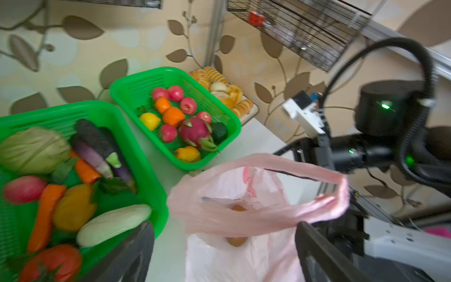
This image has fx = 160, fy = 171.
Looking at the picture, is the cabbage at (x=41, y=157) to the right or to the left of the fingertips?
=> Left.
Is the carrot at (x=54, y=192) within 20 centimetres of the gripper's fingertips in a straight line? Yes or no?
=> No.
